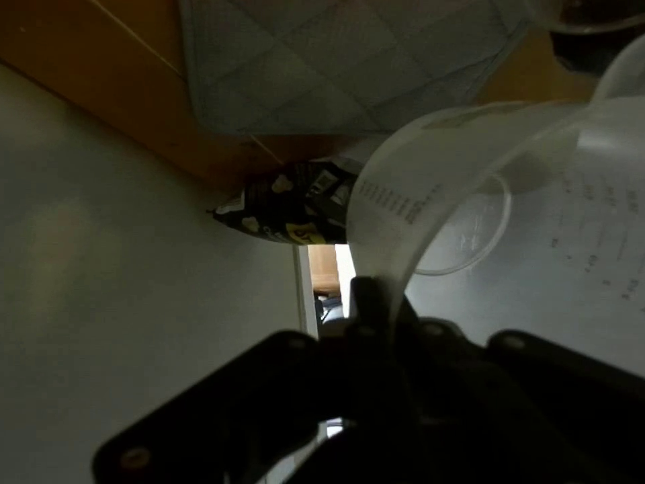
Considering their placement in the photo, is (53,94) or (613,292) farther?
(53,94)

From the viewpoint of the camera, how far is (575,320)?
0.716ft

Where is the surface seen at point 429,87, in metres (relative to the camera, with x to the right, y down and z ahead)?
(0.076, -0.111, 0.362)

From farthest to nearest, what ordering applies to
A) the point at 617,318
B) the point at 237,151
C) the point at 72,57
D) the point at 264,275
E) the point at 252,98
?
1. the point at 264,275
2. the point at 237,151
3. the point at 252,98
4. the point at 72,57
5. the point at 617,318

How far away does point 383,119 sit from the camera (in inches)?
15.73

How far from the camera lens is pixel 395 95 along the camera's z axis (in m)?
0.37

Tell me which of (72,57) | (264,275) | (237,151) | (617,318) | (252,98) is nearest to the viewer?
(617,318)

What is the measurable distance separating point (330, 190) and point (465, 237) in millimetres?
206

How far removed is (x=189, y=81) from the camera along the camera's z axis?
1.085 ft

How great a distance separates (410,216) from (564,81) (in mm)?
302

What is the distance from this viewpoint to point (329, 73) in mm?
337

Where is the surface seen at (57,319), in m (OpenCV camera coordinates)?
(-0.194, 0.057, 0.347)

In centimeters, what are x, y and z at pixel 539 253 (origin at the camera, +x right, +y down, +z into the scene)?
(9.8, 0.5, 23.2)

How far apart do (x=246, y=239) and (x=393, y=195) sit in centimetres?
44.1

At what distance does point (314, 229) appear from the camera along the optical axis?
0.47 m

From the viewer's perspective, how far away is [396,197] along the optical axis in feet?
0.56

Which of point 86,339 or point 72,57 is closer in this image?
point 72,57

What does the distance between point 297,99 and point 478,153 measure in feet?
0.79

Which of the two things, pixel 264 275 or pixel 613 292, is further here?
pixel 264 275

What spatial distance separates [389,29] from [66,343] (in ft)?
1.02

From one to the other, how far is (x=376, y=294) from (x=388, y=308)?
0.034 ft

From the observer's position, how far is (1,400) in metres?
0.30

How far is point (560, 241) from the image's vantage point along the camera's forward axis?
22.6cm
